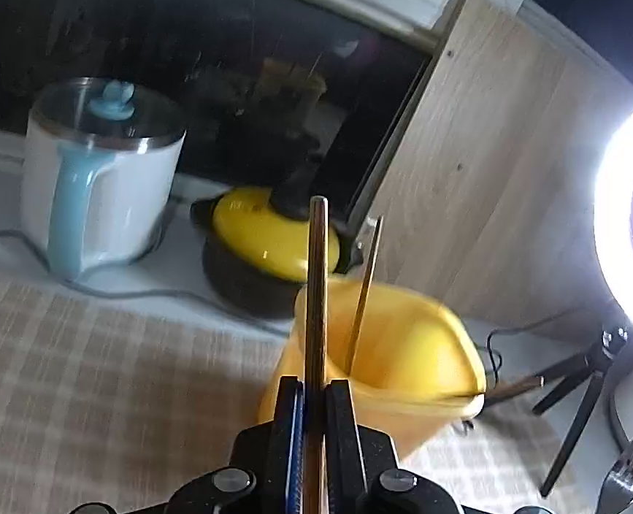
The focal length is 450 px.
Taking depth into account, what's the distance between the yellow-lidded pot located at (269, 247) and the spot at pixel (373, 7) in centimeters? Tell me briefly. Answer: It's about 29.3 cm.
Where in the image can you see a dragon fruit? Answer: This photo doesn't show any dragon fruit.
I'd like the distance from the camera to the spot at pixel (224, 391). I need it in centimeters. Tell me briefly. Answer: I'd say 38.5 cm.
